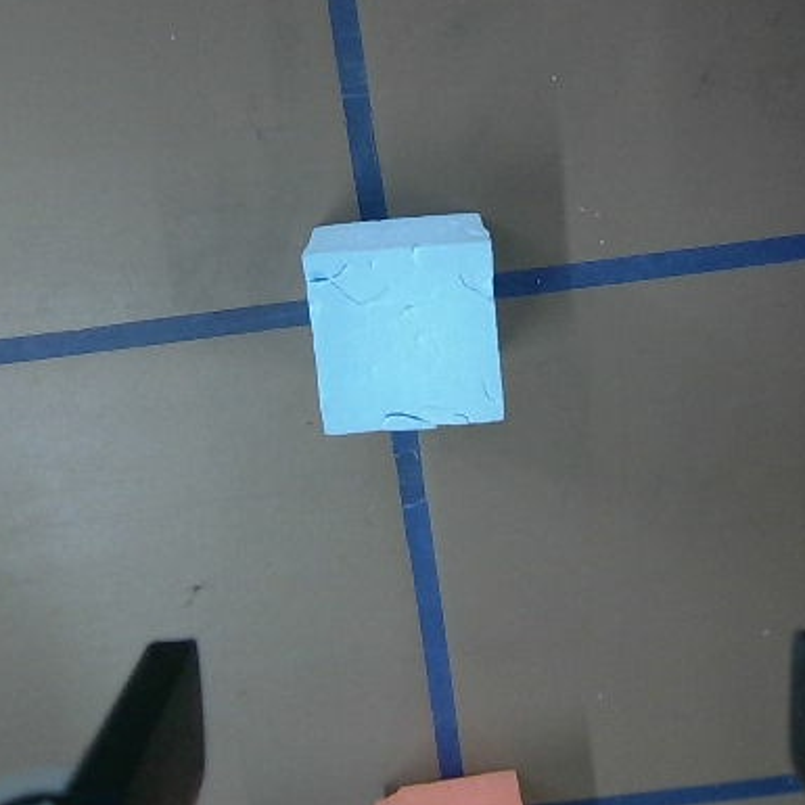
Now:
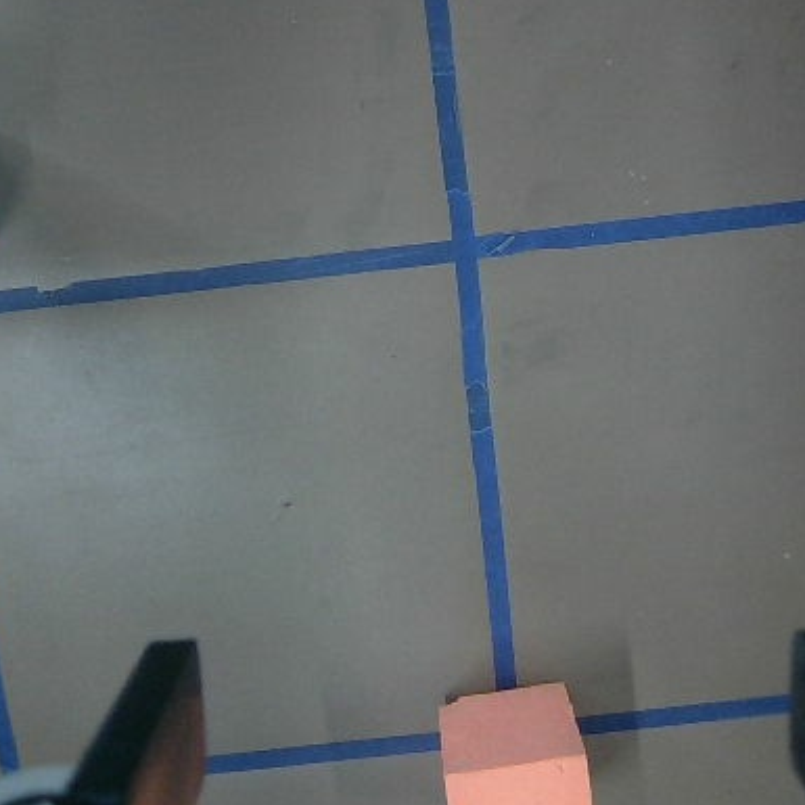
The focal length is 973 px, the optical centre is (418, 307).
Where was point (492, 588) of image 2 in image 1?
[432, 673]
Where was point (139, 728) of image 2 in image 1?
on the gripper
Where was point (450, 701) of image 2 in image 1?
[389, 793]
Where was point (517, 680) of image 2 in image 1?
[463, 769]
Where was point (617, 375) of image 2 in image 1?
[570, 439]
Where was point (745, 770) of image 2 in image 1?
out of view
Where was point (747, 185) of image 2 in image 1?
[720, 219]
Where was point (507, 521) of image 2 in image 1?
[447, 602]
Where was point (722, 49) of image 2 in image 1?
[689, 59]
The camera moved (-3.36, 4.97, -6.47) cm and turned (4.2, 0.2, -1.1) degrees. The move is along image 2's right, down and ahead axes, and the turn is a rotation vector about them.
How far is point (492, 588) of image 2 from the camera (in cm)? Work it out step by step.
In image 1: (432, 673)
Lens distortion: small
With the camera's turn undone = (432, 673) rotated by (-4.2, -0.2, 1.1) degrees = (421, 757)
Disparity in y = 757 - 588 = 169 px
Pixels from centre = 757 - 307 = 450 px
Depth = (focal length · move down - pixels from centre · move ahead) / disparity = (973 · 4.97 - 450 · (-6.47)) / 169 = (4835.81 - (-2911.5)) / 169 = 7747.31 / 169 = 45.8 cm
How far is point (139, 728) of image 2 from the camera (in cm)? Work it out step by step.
In image 1: it moves with the camera, so can't triangulate
Depth ≈ 12.0 cm
